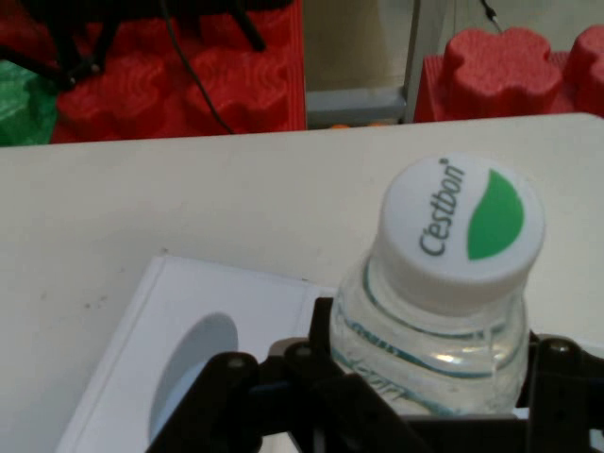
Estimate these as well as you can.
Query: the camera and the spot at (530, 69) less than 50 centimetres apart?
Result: nope
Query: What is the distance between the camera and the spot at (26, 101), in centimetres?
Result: Maybe 68.4 centimetres.
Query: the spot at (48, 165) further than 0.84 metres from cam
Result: nope
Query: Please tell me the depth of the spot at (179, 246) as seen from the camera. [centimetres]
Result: It's roughly 46.3 centimetres from the lens.
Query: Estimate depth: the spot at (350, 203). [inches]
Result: Estimated at 19.0 inches.
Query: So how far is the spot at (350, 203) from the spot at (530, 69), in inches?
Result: I get 12.2 inches.
